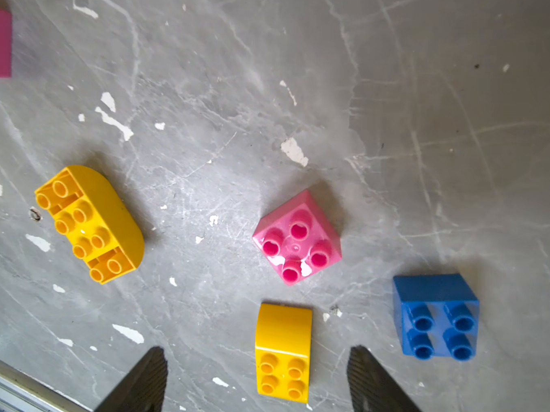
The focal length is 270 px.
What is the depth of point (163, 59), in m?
0.137
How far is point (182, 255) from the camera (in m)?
0.175
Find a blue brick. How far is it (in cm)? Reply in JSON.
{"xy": [435, 317], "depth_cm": 12.9}
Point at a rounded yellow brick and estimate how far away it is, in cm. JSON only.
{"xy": [284, 352], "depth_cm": 15.7}
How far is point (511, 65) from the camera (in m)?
0.109
